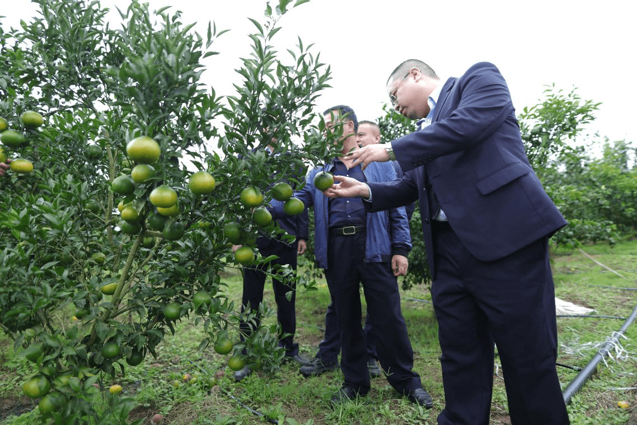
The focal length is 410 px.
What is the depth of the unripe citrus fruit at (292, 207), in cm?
181.4
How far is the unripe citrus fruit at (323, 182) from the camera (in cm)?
194.8
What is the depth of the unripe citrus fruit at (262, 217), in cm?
166.3
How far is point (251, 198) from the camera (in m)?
1.520
